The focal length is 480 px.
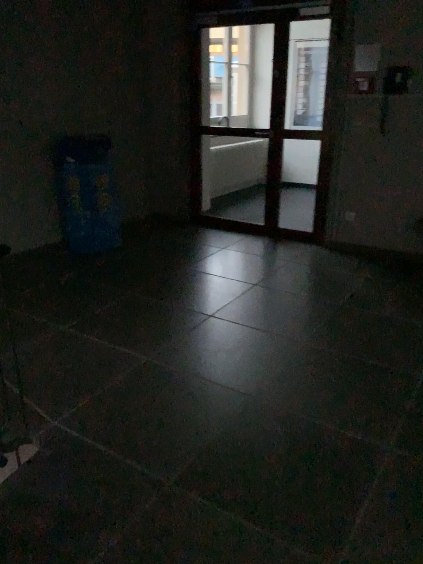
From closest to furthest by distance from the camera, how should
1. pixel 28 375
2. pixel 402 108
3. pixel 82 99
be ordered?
pixel 28 375
pixel 402 108
pixel 82 99

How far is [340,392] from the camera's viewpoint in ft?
8.04

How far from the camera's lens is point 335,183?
4588 mm

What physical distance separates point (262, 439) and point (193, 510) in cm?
49

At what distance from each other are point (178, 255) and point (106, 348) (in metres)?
1.78

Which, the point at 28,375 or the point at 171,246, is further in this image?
the point at 171,246

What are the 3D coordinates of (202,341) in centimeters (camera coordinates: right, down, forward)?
(-6, 37, 295)

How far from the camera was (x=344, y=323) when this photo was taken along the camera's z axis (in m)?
3.17

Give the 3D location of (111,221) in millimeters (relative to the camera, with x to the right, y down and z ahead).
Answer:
(-945, -570, 4474)

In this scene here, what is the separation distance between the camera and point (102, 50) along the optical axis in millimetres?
4673

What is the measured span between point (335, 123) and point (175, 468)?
3.56 m

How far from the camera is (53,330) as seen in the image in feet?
10.1

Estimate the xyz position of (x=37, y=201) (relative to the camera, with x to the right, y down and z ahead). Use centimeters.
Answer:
(-161, -75, 440)

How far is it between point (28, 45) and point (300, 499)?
13.2 ft

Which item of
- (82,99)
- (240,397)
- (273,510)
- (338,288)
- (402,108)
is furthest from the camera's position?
(82,99)

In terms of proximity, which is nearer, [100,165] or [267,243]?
[100,165]

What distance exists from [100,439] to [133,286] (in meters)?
1.78

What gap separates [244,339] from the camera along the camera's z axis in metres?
2.97

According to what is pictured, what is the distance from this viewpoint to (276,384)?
2.53 metres

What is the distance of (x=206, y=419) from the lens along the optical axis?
7.43 feet

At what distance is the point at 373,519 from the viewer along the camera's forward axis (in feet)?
5.67

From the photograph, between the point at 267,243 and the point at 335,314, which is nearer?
the point at 335,314

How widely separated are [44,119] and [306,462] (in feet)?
12.1
